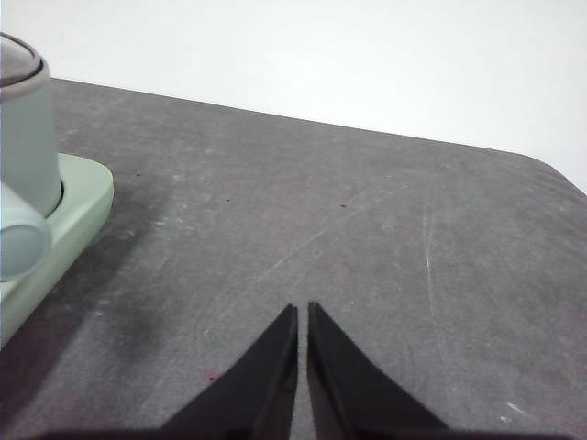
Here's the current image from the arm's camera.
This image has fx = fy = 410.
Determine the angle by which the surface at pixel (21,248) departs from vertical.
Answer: 4°
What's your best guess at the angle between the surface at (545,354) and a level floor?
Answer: 0°
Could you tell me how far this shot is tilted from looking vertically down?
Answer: 59°
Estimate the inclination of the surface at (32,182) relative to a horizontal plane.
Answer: 88°
